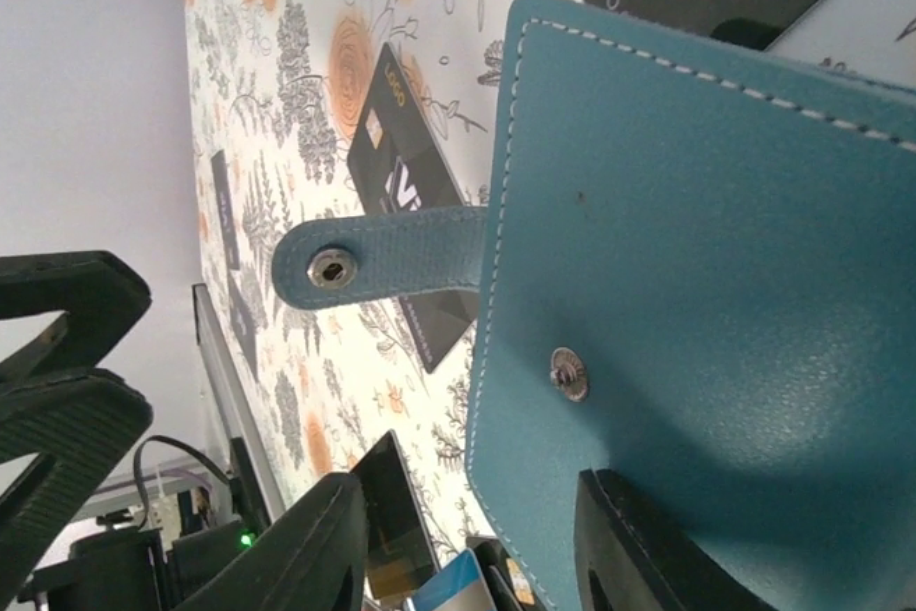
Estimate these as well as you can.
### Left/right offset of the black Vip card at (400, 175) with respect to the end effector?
Left by 2.4 centimeters

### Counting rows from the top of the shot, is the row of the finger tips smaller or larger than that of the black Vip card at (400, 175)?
Larger

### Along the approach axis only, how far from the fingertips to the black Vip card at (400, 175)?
About 10.3 centimeters

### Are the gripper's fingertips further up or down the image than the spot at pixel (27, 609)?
Up

